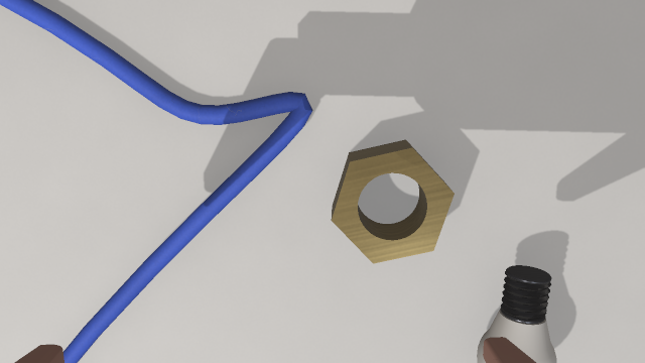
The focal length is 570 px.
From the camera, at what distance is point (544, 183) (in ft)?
0.596

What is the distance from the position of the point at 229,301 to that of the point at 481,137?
0.327ft

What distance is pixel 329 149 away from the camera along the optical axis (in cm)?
18.1

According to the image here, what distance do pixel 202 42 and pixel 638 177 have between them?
144mm

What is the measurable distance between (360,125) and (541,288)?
74 millimetres

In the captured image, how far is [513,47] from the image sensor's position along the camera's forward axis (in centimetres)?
17.3

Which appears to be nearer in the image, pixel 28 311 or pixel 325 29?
pixel 325 29

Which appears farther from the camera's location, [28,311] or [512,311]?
[28,311]

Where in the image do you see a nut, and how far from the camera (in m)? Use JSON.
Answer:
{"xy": [404, 231], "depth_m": 0.174}

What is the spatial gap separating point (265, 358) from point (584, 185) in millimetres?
121

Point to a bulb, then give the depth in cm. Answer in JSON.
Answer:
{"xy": [524, 314], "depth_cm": 17.3}

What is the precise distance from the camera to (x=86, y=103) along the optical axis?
18.0 cm

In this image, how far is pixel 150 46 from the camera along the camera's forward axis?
0.577 ft

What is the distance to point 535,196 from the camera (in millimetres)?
183

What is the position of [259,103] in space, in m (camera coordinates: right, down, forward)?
(-0.019, -0.024, 0.173)

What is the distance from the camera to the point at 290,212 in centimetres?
18.6

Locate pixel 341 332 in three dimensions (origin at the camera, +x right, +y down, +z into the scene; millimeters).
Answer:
(6, 52, 195)

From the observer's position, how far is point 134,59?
17.7 cm
